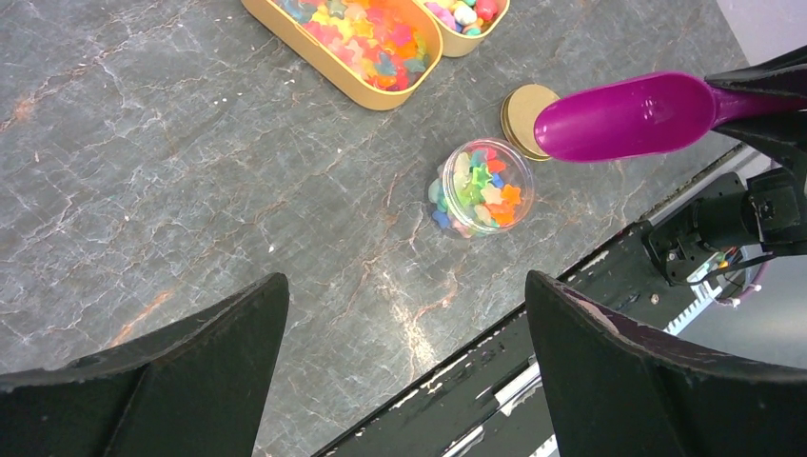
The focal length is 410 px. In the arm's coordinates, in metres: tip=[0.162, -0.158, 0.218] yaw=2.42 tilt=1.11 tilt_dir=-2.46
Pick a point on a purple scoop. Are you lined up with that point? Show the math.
Purple scoop: pixel (639, 116)
Going straight down, the gripper lands at: (326, 299)
Gap right in the picture ~ 0.202 m
Gap up in the picture ~ 0.126 m
Picture right, in the arm's axes = (cos(yaw), sin(yaw)) = (cos(2.42), sin(2.42)) = (-0.751, 0.661)
Picture up, in the arm's axes = (-sin(yaw), cos(yaw)) = (-0.661, -0.751)
Move = gap right * picture right + gap up * picture up = 0.202 * (-0.751, 0.661) + 0.126 * (-0.661, -0.751) = (-0.235, 0.039) m
New position = tip + move = (0.162, -0.158) + (-0.235, 0.039) = (-0.073, -0.119) m
Distance to move = sqrt((-0.235)**2 + 0.039**2) = 0.238 m
Lined up (within 0.02 m)? 0.238 >= 0.02, so no
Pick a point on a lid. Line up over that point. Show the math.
Lid: pixel (530, 97)
Going straight down, the gripper lands at: (326, 299)
Gap right in the picture ~ 0.209 m
Gap up in the picture ~ 0.213 m
Picture right, in the arm's axes = (cos(yaw), sin(yaw)) = (cos(2.42), sin(2.42)) = (-0.751, 0.661)
Picture up, in the arm's axes = (-sin(yaw), cos(yaw)) = (-0.661, -0.751)
Move = gap right * picture right + gap up * picture up = 0.209 * (-0.751, 0.661) + 0.213 * (-0.661, -0.751) = (-0.298, -0.022) m
New position = tip + move = (0.162, -0.158) + (-0.298, -0.022) = (-0.136, -0.180) m
Distance to move = sqrt((-0.298)**2 + (-0.022)**2) = 0.299 m
Lined up before the move (within 0.02 m)? 0.299 >= 0.02, so no
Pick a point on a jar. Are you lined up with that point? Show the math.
Jar: pixel (482, 186)
Going straight down, the gripper lands at: (326, 299)
Gap right in the picture ~ 0.124 m
Gap up in the picture ~ 0.095 m
Picture right, in the arm's axes = (cos(yaw), sin(yaw)) = (cos(2.42), sin(2.42)) = (-0.751, 0.661)
Picture up, in the arm's axes = (-sin(yaw), cos(yaw)) = (-0.661, -0.751)
Move = gap right * picture right + gap up * picture up = 0.124 * (-0.751, 0.661) + 0.095 * (-0.661, -0.751) = (-0.156, 0.011) m
New position = tip + move = (0.162, -0.158) + (-0.156, 0.011) = (0.006, -0.147) m
Distance to move = sqrt((-0.156)**2 + 0.011**2) = 0.156 m
Lined up (within 0.02 m)? 0.156 >= 0.02, so no
